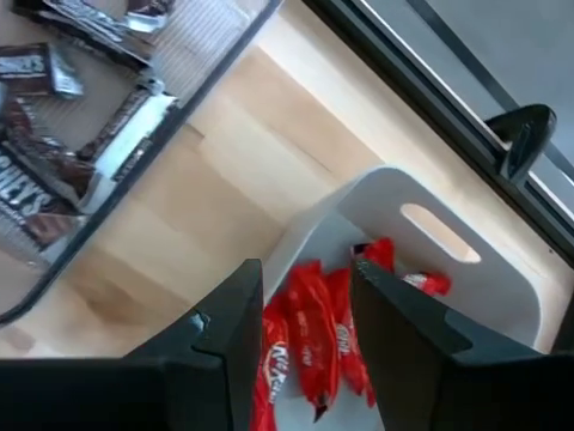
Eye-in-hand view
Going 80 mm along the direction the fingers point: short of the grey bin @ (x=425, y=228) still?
yes
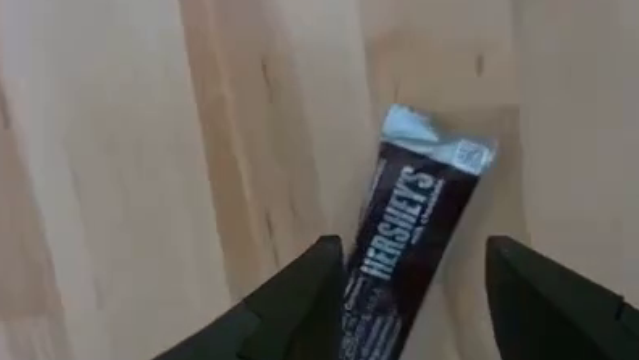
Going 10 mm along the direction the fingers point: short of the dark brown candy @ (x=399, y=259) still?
yes
